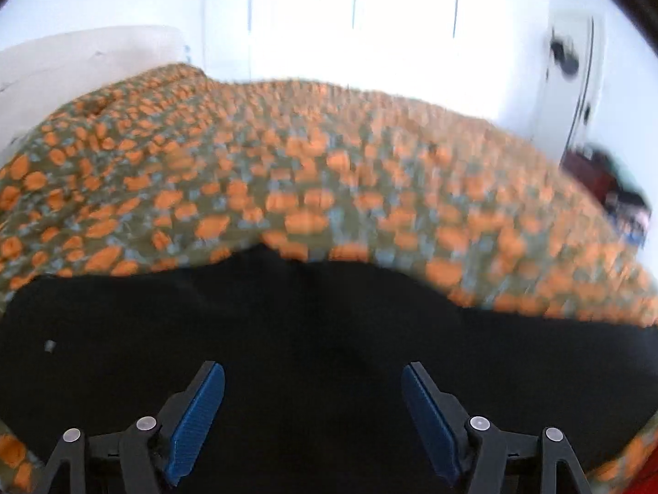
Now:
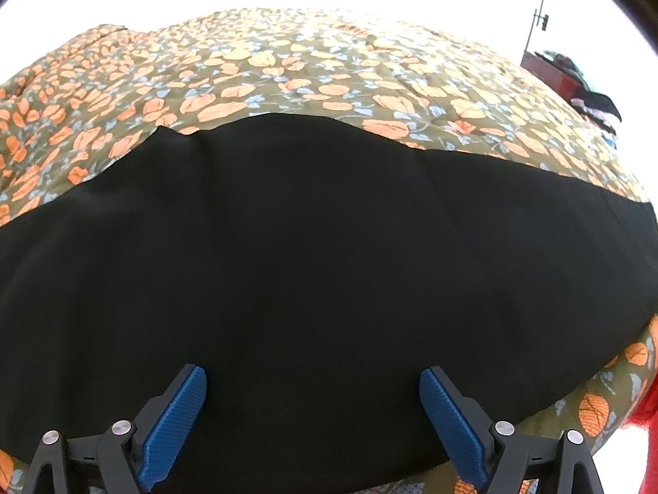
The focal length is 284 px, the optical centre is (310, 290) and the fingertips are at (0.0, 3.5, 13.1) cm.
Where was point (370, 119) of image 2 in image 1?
[431, 261]
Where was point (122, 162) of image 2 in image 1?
[223, 264]
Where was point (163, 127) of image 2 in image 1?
[263, 242]
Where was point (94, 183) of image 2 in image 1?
[195, 274]
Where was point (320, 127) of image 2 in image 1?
[398, 284]
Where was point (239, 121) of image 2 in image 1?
[333, 260]
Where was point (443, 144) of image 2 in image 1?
[485, 297]
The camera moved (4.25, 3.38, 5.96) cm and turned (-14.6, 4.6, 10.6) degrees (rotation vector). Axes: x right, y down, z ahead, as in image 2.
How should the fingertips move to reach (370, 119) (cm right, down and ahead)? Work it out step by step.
In image 1: (431, 261)
Lens distortion: too large to triangulate
Estimated depth ≈ 23.5 cm
Right of the camera ≈ 5.8 cm
Down from the camera ≈ -16.6 cm
Offset = (right, down, depth) - fingertips = (5.8, -16.6, 23.5) - (0.0, 3.5, 13.1) = (5.8, -20.1, 10.4) cm
If I closed now, would that point be between the fingertips? no
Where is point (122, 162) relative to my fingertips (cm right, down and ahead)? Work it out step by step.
In image 1: (223, 264)
Lens distortion: too large to triangulate
Estimated depth ≈ 17.7 cm
Right of the camera ≈ -15.4 cm
Down from the camera ≈ -10.4 cm
Offset = (right, down, depth) - fingertips = (-15.4, -10.4, 17.7) - (0.0, 3.5, 13.1) = (-15.4, -13.9, 4.6) cm
If I closed now, would that point be between the fingertips? no
